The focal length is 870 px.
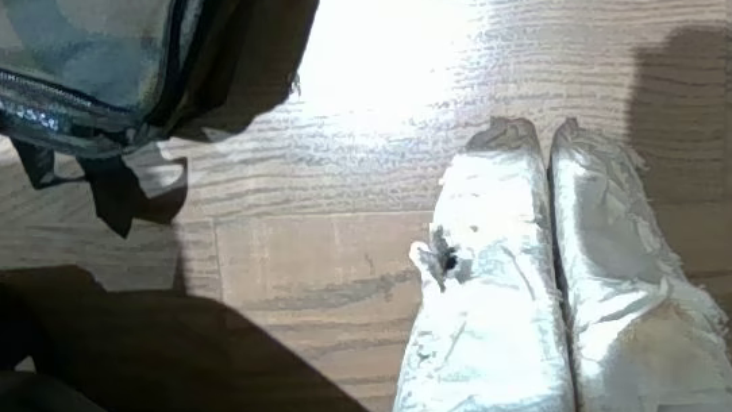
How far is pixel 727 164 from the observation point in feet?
1.754

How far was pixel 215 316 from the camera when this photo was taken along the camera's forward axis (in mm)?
611

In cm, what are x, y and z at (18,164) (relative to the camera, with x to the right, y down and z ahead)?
(-22.9, -2.8, 60.4)

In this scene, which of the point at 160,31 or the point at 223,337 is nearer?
the point at 160,31

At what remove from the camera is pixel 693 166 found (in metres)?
0.538

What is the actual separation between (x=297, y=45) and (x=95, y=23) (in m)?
0.174

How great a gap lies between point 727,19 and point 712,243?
14.5 cm

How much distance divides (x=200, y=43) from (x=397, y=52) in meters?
0.155

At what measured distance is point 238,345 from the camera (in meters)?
0.613

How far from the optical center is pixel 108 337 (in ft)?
2.050

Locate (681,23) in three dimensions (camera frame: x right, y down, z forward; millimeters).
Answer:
(196, -114, 519)

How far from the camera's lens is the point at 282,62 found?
22.16 inches

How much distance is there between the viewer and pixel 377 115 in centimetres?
56.1

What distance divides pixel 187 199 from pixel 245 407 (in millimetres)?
151

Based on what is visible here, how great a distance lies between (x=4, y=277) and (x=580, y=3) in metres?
0.431

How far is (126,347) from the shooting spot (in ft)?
2.048

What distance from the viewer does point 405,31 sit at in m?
0.546

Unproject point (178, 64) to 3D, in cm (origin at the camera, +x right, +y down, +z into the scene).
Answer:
(-8.5, -6.6, 41.2)

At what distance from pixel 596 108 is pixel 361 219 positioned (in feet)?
0.557

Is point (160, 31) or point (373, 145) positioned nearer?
point (160, 31)
